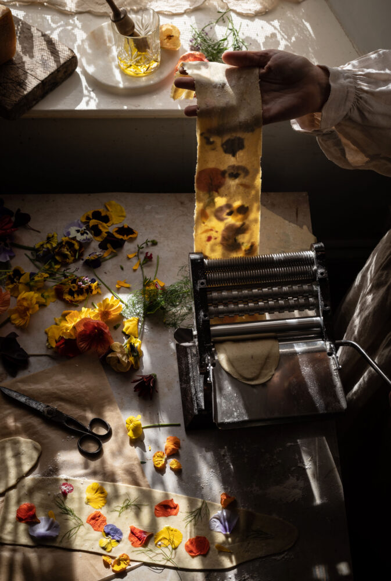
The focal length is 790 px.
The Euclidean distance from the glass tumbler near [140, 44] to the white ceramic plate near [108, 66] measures 72 mm.
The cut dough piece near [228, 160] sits 935 mm from the camera.
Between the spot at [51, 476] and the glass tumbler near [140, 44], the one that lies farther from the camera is the glass tumbler near [140, 44].
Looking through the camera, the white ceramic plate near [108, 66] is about 1169 mm away.
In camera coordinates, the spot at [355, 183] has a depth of 1295 mm.
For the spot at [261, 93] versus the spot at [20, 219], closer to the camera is the spot at [261, 93].
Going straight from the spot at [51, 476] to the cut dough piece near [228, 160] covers 428 mm.
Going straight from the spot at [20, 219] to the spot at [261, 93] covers 408 mm.
